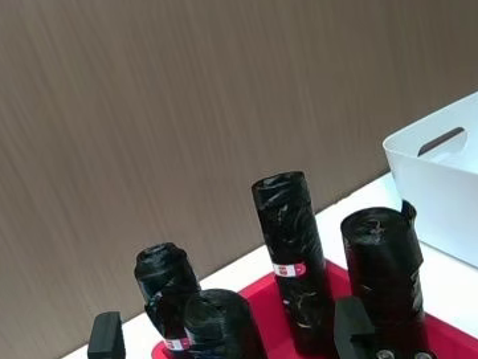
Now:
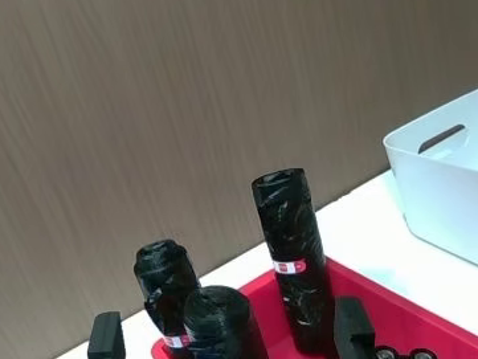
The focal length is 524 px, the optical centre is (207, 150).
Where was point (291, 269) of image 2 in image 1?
[291, 272]
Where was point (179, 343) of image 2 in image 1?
[179, 346]
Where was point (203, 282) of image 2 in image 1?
[203, 285]
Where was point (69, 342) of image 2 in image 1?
[70, 344]
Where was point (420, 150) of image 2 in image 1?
[420, 153]
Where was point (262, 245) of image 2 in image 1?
[262, 248]
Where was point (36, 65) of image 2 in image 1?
[37, 68]
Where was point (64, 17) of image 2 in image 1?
[64, 20]
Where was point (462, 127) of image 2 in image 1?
[462, 130]
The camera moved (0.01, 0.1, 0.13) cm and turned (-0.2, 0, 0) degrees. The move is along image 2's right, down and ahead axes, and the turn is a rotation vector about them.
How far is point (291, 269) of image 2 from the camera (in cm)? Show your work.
Same point in image 1: (291, 272)
Lens distortion: small
Corrected for the turn = (291, 272) rotated by (0.2, 0, 0) degrees = (291, 270)
Disparity in y = 270 − 269 = 1 px, too small to triangulate
Depth by eye ≈ 43.2 cm
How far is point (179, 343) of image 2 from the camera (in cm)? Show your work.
Same point in image 1: (179, 346)
Lens distortion: small
Corrected for the turn = (179, 346) rotated by (0.2, 0, 0) degrees = (179, 344)
Disparity in y = 344 − 343 = 1 px, too small to triangulate
Depth by eye ≈ 38.8 cm
